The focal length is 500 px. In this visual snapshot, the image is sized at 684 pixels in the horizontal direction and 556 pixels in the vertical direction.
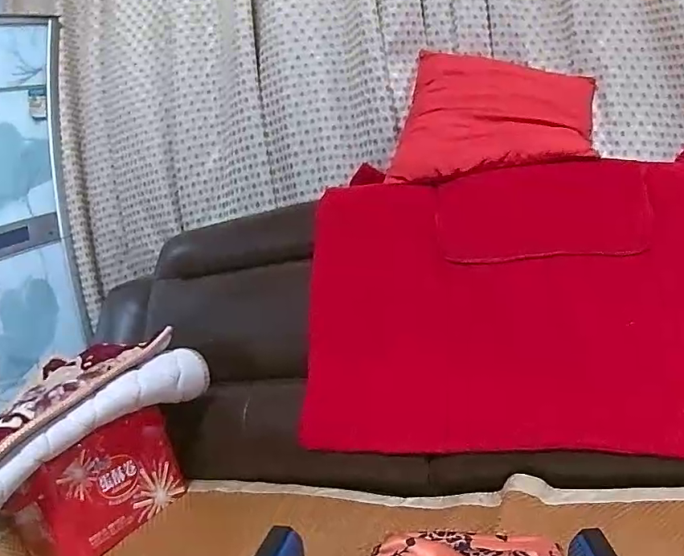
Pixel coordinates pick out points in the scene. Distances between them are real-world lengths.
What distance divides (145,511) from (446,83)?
99.0 centimetres

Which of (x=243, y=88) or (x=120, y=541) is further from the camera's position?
(x=243, y=88)

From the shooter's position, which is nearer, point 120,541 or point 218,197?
point 120,541

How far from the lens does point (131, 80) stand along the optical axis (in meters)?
1.33

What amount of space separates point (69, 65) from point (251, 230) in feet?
3.36

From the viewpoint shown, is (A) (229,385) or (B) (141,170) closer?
(A) (229,385)

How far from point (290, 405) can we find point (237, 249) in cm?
40.9

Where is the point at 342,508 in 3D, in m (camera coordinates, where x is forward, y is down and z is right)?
(0.721, 0.359, -0.006)

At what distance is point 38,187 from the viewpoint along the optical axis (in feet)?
5.39

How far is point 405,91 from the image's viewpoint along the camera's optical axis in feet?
3.41

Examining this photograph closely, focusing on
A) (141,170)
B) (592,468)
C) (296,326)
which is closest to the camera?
(592,468)

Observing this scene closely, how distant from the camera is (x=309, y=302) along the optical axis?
95.9 centimetres

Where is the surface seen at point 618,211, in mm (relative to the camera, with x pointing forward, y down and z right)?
(716, -130, 440)

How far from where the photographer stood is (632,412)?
62.8cm

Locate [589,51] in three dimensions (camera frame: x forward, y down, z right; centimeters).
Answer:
(84.3, -49.0, 46.3)

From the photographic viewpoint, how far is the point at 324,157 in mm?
1161

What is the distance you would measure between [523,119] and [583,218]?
217mm

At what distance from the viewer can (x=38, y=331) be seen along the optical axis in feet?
5.33

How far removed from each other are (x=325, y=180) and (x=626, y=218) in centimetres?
68.6

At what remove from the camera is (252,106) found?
119.8 cm

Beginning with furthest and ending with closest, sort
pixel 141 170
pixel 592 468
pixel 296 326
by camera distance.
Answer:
pixel 141 170 > pixel 296 326 > pixel 592 468

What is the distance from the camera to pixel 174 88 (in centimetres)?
126.5

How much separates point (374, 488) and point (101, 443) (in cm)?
49.4
